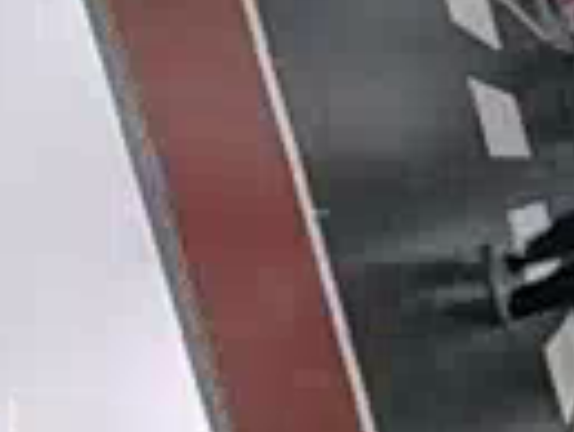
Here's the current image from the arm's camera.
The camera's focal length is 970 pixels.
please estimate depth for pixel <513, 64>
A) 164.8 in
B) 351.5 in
B)
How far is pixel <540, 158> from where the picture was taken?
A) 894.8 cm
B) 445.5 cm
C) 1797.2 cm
A)
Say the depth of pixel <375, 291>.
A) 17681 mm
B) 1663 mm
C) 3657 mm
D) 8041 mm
C)
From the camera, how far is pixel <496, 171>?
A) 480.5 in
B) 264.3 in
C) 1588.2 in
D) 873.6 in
B)
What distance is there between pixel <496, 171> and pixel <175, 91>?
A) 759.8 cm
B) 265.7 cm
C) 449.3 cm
C)
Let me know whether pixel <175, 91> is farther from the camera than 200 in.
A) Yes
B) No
B)
